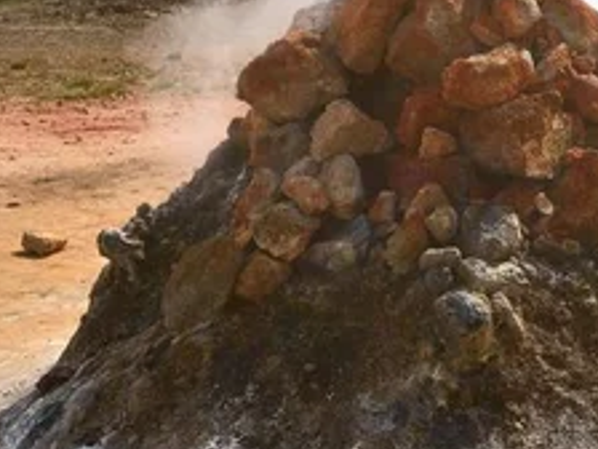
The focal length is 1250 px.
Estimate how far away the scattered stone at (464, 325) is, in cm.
389.1
